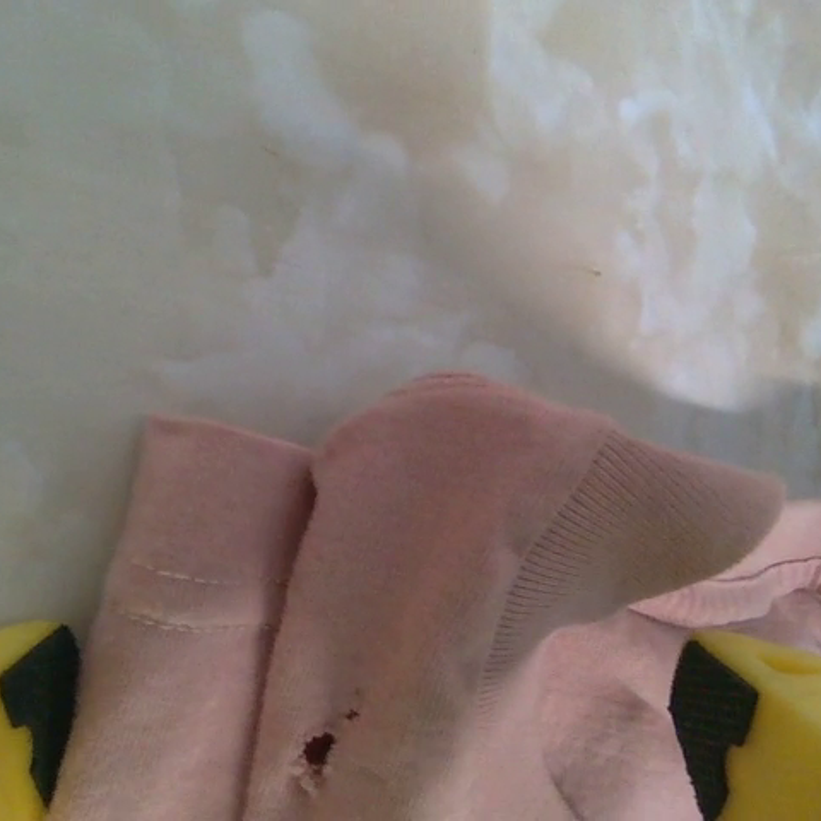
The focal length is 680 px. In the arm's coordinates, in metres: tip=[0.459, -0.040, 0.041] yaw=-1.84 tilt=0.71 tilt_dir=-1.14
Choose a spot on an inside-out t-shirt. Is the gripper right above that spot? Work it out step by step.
Inside-out t-shirt: at (416, 567)
Going straight down, the gripper lands at: (375, 661)
Offset right in the picture: about 0.002 m
Offset up in the picture: about 0.015 m
Picture right, in the arm's axes = (cos(yaw), sin(yaw)) = (cos(-1.84), sin(-1.84)) = (-0.266, -0.964)
Picture up, in the arm's axes = (-sin(yaw), cos(yaw)) = (0.964, -0.266)
Move = offset right * picture right + offset up * picture up = 0.002 * (-0.266, -0.964) + 0.015 * (0.964, -0.266) = (0.014, -0.006) m
Goal = tip + move = (0.459, -0.040) + (0.014, -0.006) = (0.473, -0.046) m
Length of the move = sqrt(0.014^2 + (-0.006)^2) = 0.015 m
Lined up (within 0.02 m)? 0.015 < 0.02, so yes
